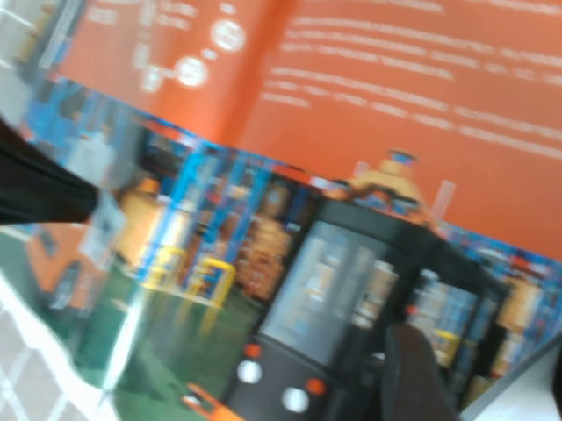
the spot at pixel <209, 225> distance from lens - 261 millimeters.
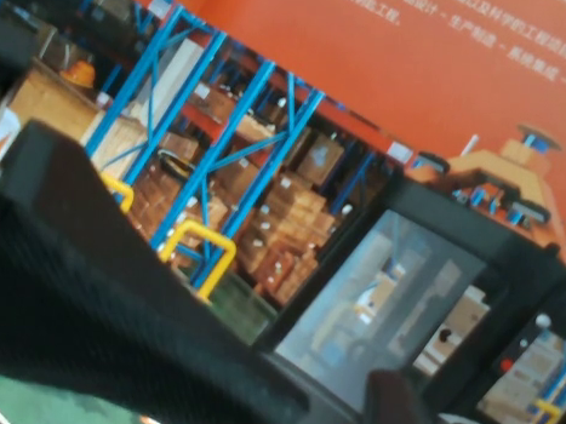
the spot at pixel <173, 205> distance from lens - 219 millimeters.
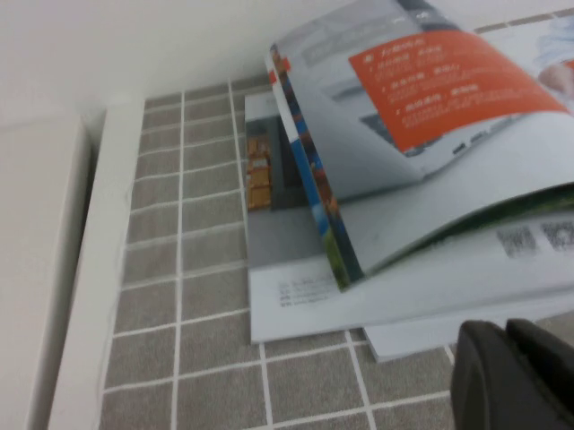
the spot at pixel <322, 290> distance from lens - 322 millimeters.
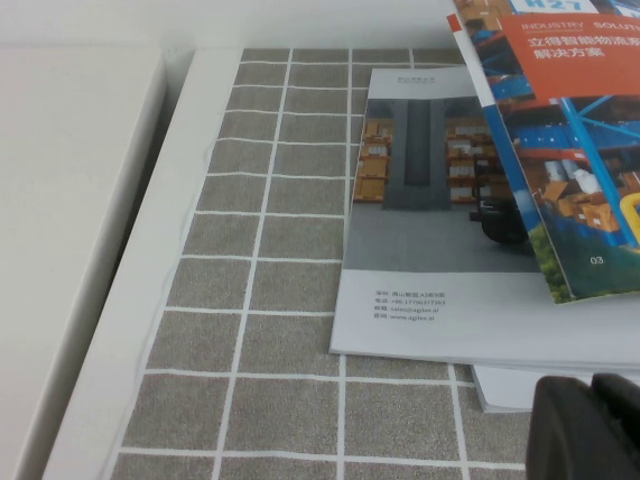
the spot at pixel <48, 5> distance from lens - 545 millimeters.
